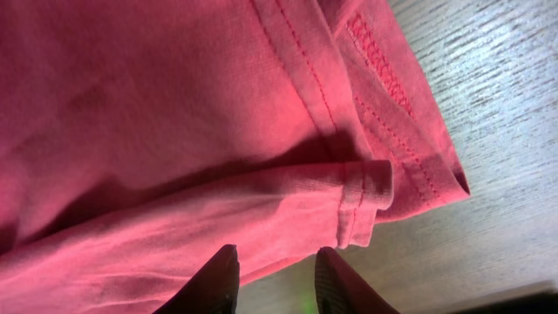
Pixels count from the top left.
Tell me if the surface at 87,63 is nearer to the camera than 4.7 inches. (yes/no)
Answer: Yes.
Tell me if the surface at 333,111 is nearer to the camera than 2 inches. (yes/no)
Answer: No.
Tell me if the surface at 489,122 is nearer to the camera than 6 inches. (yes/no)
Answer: Yes.
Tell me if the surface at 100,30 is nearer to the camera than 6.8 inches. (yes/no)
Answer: Yes.
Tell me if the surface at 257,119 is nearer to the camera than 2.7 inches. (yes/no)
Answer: No.
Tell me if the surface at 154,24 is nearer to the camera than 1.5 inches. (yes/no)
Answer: No.
